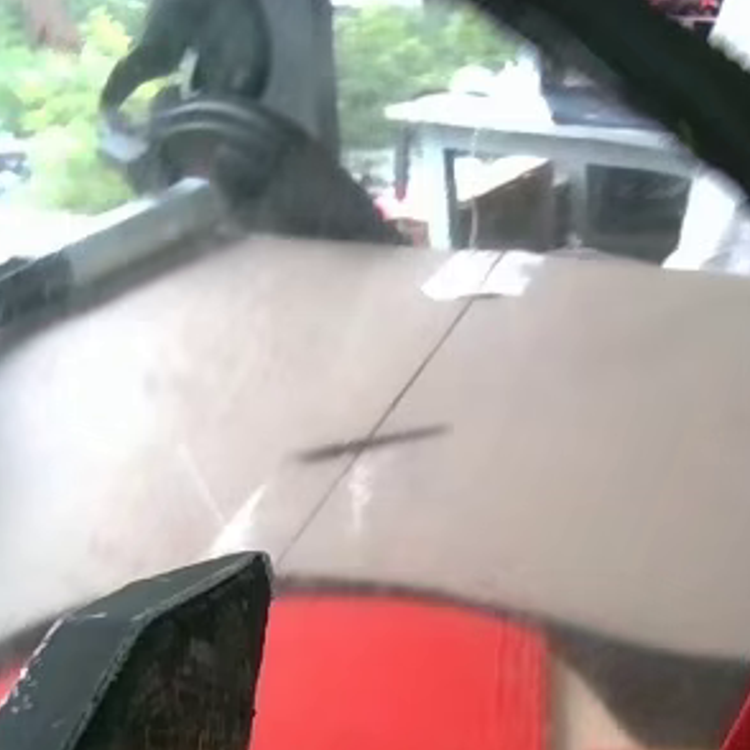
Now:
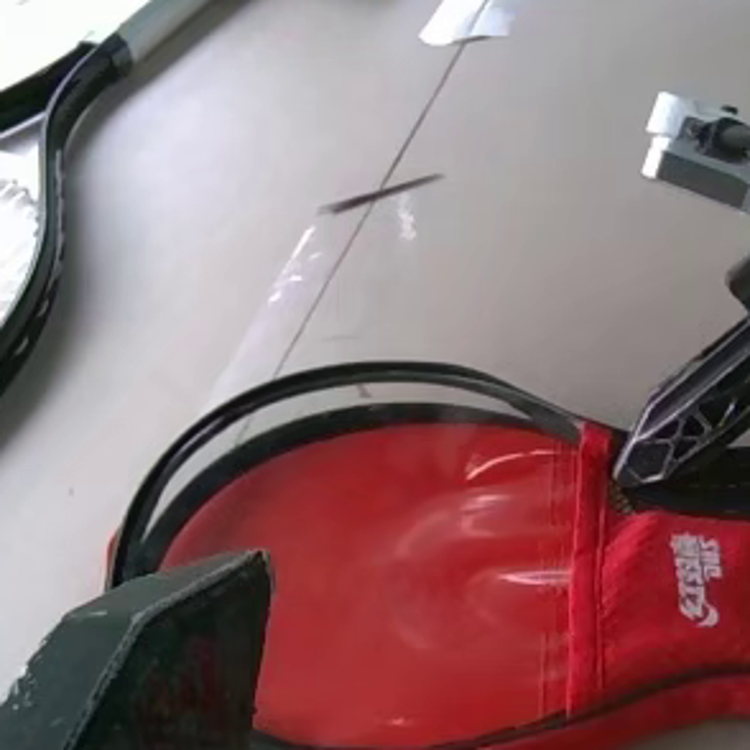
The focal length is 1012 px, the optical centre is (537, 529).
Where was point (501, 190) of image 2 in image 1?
[530, 449]
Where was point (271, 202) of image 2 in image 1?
[221, 445]
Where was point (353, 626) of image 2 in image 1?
out of view
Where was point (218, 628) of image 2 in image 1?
on the gripper
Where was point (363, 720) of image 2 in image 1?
out of view
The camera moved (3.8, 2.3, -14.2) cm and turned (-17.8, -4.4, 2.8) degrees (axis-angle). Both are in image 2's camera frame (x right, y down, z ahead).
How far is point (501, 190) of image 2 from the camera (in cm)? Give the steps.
Match in image 1: (530, 449)
Lens distortion: small
With the camera's turn undone = (530, 449) rotated by (17.8, 4.4, -2.8) degrees = (599, 111)
Disparity in x = 599 - 501 = 98 px
Pixels from centre = 599 - 537 = 62 px
Depth = (focal length × move right - pixels from centre × move ahead) / disparity = (1012 × 3.8 - 62 × (-14.2)) / 98 = (3845.6 - (-880.4)) / 98 = 4726 / 98 = 48.2 cm
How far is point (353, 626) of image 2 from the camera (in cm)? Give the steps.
Match in image 1: out of view, so can't triangulate
Estimated depth ≈ 30.6 cm
